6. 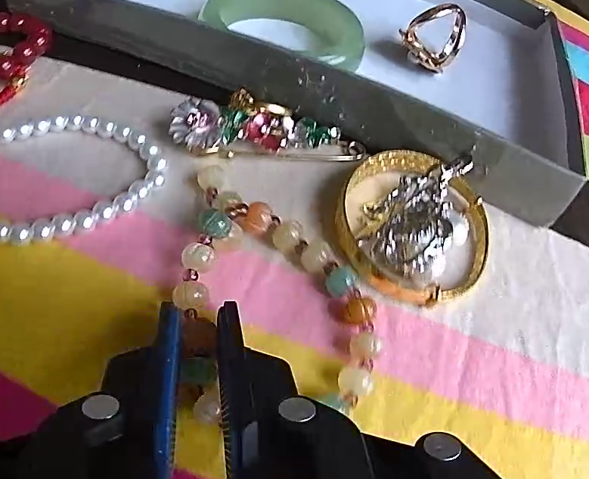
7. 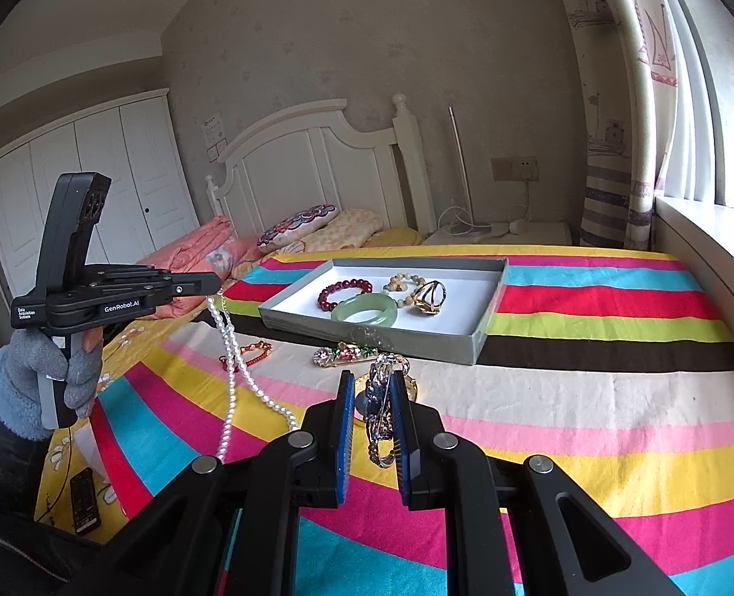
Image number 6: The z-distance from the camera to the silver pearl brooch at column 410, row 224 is 15 cm.
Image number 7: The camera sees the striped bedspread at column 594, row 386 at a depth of 19 cm.
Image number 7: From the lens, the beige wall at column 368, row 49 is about 99 cm away.
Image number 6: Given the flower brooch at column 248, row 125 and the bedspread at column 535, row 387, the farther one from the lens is the flower brooch.
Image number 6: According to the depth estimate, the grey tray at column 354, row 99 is 17 cm from the camera.
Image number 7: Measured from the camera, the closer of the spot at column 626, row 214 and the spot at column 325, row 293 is the spot at column 325, row 293.
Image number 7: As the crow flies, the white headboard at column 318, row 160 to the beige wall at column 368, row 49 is 58 cm.
